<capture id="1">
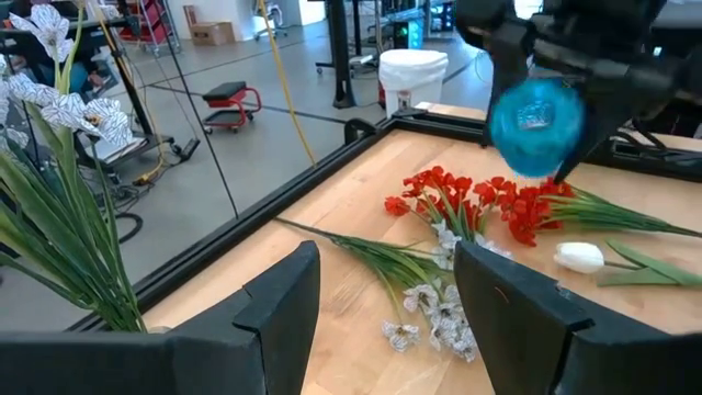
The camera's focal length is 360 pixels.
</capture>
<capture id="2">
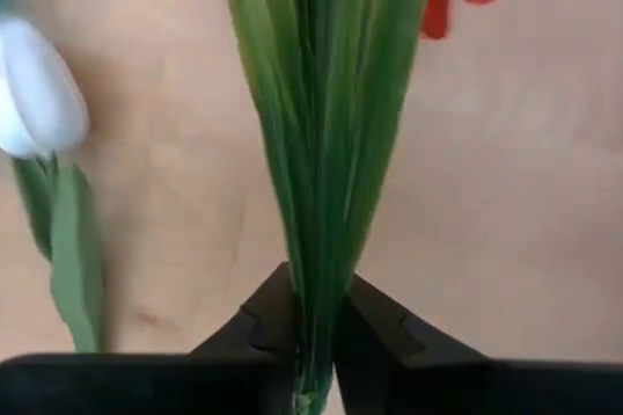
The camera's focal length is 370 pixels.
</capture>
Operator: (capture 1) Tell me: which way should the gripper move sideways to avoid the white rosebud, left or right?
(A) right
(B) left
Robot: B
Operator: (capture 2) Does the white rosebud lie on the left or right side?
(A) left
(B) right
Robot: A
